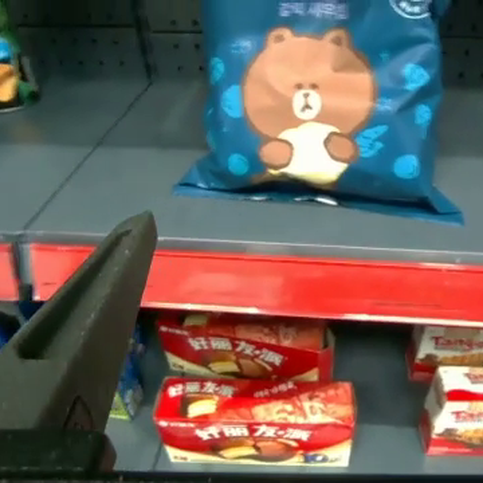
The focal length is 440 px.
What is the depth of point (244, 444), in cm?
55.2
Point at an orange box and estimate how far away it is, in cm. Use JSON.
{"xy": [478, 401], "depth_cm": 51.7}
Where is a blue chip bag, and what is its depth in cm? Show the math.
Position in the image: (326, 65)
Edges: (205, 111), (436, 111)
Size in pixels = 436 − 205 = 231 px
True size ≈ 15.8 cm
Distance = focal length × true size ÷ size in pixels = 440 × 15.8 ÷ 231 = 30.1 cm
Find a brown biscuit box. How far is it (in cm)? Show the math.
Position in the image: (219, 344)
Edges: (161, 341), (331, 351)
Size in pixels = √((331 − 161)² + (351 − 341)²) = 170 px
True size ≈ 25.2 cm
Distance = focal length × true size ÷ size in pixels = 440 × 25.2 ÷ 170 = 65.2 cm
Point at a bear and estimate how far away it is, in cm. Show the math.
Position in the image: (307, 85)
Edges: (307, 181), (310, 36)
Size in pixels = √((310 − 307)² + (181 − 36)²) = 145 px
True size ≈ 9.3 cm
Distance = focal length × true size ÷ size in pixels = 440 × 9.3 ÷ 145 = 28.2 cm
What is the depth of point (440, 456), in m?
0.59
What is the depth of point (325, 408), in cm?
53.0
